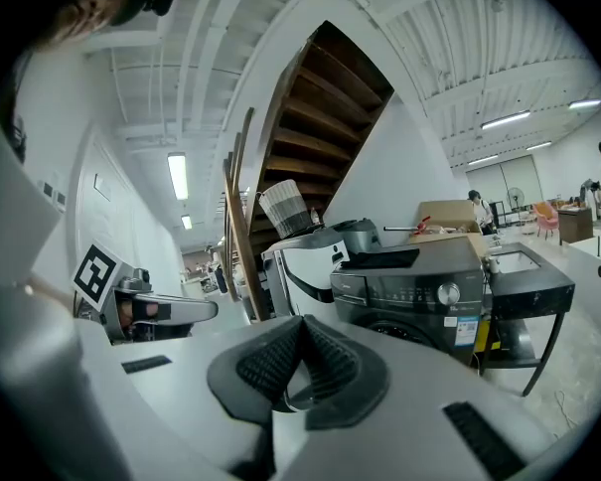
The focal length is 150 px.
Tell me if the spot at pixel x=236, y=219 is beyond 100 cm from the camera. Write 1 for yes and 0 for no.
1

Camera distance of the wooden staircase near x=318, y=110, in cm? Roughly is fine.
121 cm.

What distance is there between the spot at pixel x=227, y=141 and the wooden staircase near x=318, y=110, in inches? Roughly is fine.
43 in.

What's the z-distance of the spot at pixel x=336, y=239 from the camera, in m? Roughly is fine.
1.16 m.

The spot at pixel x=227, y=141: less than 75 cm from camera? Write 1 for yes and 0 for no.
0

